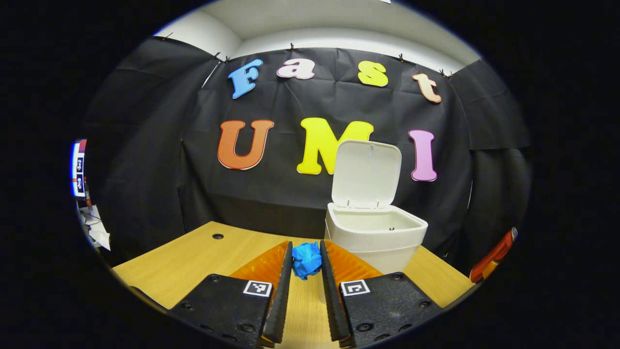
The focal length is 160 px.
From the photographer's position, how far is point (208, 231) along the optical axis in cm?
54.7

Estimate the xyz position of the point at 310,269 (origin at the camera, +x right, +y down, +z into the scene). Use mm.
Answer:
(1, 82, 101)

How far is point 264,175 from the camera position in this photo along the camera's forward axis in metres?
0.694

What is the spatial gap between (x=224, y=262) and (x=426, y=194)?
950 mm

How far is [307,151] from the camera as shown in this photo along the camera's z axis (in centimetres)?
69.6

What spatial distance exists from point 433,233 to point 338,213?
65.9cm

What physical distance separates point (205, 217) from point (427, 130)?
1.323m

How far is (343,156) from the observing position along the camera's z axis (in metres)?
0.376

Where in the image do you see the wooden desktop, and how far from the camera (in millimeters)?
(193, 261), 314 millimeters

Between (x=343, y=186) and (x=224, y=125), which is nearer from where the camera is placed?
(x=343, y=186)

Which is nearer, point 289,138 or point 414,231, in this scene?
point 414,231

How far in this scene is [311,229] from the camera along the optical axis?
0.701 m

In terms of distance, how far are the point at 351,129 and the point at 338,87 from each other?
28.7 cm

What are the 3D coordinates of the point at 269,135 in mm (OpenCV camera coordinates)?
(-191, -231, 702)

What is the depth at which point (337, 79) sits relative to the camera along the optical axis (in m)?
0.676

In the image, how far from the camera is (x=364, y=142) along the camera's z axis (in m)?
0.370

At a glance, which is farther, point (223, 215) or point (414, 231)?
point (223, 215)

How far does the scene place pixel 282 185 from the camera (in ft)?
2.288
